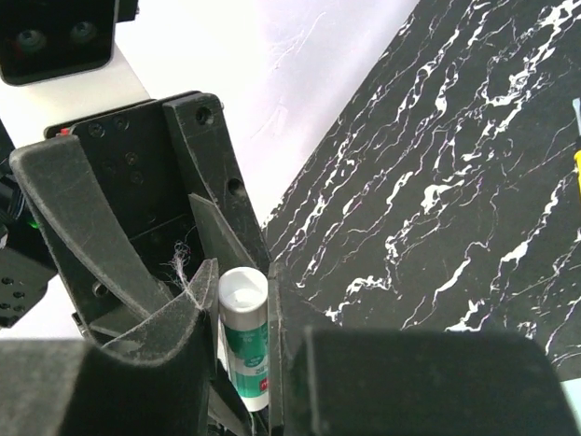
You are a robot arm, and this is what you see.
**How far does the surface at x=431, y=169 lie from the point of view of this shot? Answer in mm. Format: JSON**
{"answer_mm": 531}

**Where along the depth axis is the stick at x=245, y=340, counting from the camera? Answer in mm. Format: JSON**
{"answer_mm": 136}

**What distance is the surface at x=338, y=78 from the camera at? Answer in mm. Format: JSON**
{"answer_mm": 722}

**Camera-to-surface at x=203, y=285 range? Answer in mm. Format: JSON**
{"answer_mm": 113}

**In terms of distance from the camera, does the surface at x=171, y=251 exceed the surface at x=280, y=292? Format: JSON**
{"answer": true}

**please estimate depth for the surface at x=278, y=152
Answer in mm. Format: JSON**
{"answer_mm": 736}

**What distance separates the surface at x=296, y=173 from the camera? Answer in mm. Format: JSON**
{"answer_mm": 727}

